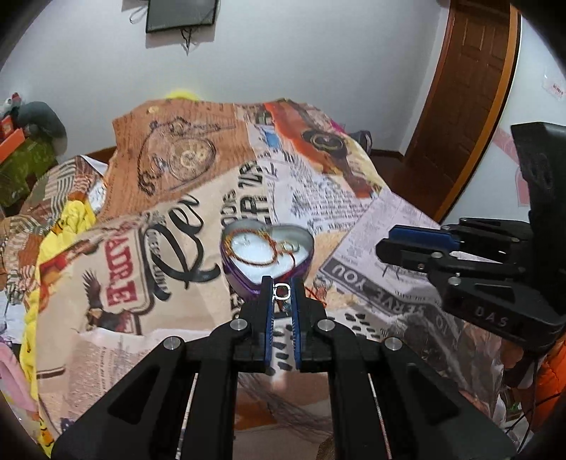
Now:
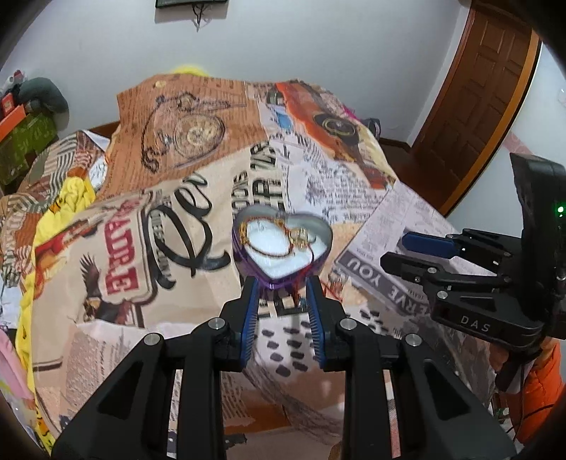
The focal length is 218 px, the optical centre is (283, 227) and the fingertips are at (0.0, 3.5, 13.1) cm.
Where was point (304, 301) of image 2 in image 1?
[288, 306]
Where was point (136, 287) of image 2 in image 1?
[135, 299]
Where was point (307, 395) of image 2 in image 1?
[291, 393]
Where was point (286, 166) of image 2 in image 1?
[272, 182]
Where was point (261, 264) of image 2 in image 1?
[247, 272]
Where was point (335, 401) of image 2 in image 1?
[316, 399]
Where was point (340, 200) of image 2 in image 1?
[325, 211]
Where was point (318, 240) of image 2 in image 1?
[301, 249]
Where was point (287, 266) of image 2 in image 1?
[271, 273]
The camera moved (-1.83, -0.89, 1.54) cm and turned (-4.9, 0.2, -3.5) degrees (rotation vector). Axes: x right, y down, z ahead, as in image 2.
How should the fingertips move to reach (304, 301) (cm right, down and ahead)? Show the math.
Same point in image 1: (288, 306)
Lens distortion: small
Without the rotation = (288, 306) rotated by (4.9, -0.2, 3.5) degrees = (283, 286)
Shift in x = 283 - 304 = -21 px
Pixels from centre = 283 - 283 = 0 px
Depth = (focal length · move right - pixels from centre · move ahead) / shift = (218 · (-1.83) - 0 · 1.54) / (-21) = (-398.94 - 0) / (-21) = -398.94 / (-21) = 19.0 cm
Right of the camera ≈ 1.9 cm
Down from the camera ≈ 6.7 cm
From the fingertips = (right, down, depth) - fingertips = (1.9, 6.7, 19.0) - (0.0, 3.5, 13.1) = (1.9, 3.2, 5.9) cm
If I closed now, would that point be between the fingertips? no
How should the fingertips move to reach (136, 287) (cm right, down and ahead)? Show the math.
Same point in image 1: (135, 299)
Lens distortion: too large to triangulate
Depth by eye ≈ 17.9 cm
Right of the camera ≈ -15.0 cm
Down from the camera ≈ 6.1 cm
From the fingertips = (right, down, depth) - fingertips = (-15.0, 6.1, 17.9) - (0.0, 3.5, 13.1) = (-15.0, 2.6, 4.8) cm
If I closed now, would that point be between the fingertips? no
